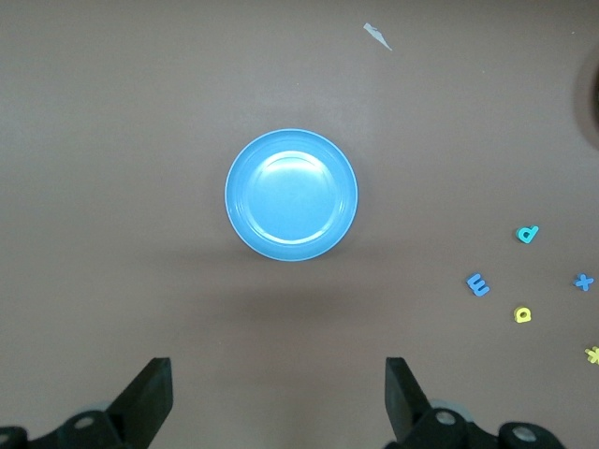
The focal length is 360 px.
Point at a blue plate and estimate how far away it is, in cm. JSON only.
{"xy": [292, 186], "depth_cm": 55.6}
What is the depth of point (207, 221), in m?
0.57
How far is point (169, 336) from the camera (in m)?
0.59
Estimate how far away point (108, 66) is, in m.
0.53
